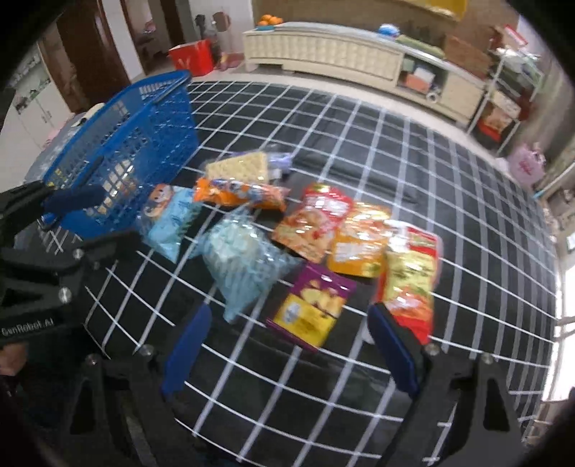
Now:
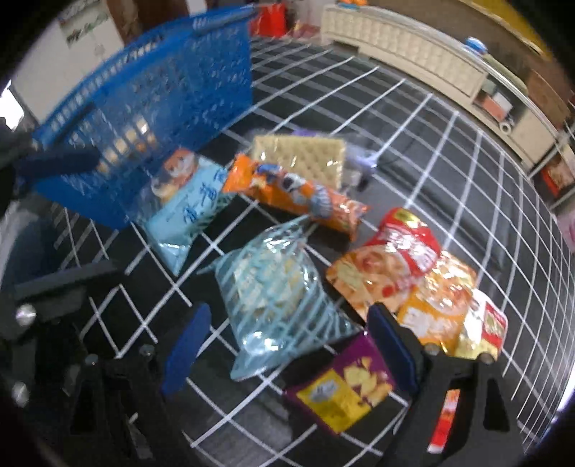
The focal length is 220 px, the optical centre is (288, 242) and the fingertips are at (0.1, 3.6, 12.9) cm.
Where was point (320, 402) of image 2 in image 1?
[293, 322]
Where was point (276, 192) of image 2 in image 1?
[227, 194]
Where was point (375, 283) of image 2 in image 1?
[305, 232]
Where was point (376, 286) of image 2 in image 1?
[306, 234]
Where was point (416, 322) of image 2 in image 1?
[345, 250]
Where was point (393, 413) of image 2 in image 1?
[357, 323]
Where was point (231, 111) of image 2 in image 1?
[186, 151]
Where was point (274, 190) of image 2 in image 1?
[226, 193]
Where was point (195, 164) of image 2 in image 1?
[171, 191]
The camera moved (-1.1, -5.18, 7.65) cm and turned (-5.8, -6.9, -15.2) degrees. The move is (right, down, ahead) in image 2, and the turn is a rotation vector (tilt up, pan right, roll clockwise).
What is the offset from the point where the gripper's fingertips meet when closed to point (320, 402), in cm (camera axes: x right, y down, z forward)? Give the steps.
In image 1: (293, 322)
Lens distortion: too large to triangulate
Depth ≈ 11.5 cm
Right of the camera ≈ 2.1 cm
Down from the camera ≈ 10.6 cm
Offset = (right, down, depth) − fingertips = (2.1, 10.6, 11.5) − (0.1, 3.6, 12.9) = (2.0, 7.0, -1.4) cm
If I closed now, would that point be between the fingertips? no
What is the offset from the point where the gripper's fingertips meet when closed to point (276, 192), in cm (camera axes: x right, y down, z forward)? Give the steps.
In image 1: (227, 194)
Lens distortion: too large to triangulate
Depth ≈ 14.6 cm
Right of the camera = (x − centre x) × depth ÷ focal length = (276 − 288) × 14.6 ÷ 220 = -0.8 cm
Down from the camera = (y − centre y) × depth ÷ focal length = (192 − 242) × 14.6 ÷ 220 = -3.3 cm
Offset = (right, down, depth) − fingertips = (-0.8, -3.3, 14.6) − (0.1, 3.6, 12.9) = (-0.9, -6.9, 1.7) cm
If I closed now, would that point be between the fingertips? no
